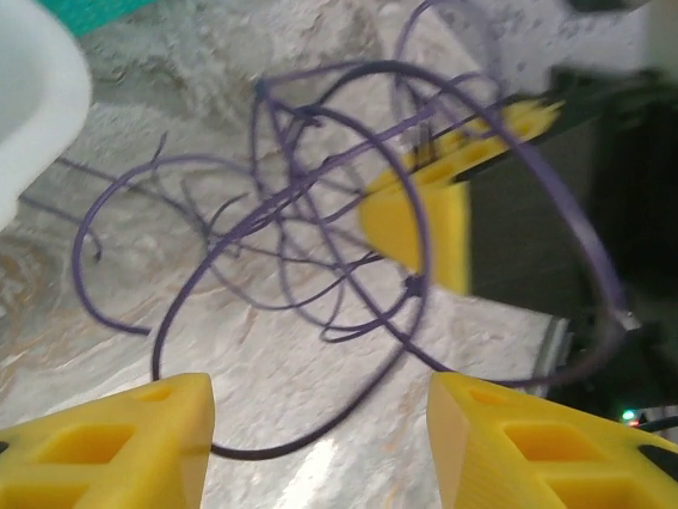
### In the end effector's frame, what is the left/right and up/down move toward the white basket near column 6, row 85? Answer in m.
The sideways and vertical offset from the gripper's axis to the white basket near column 6, row 85 is 0.110 m to the left and 0.045 m up.

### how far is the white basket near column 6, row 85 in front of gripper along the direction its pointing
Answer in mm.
97 mm or so.

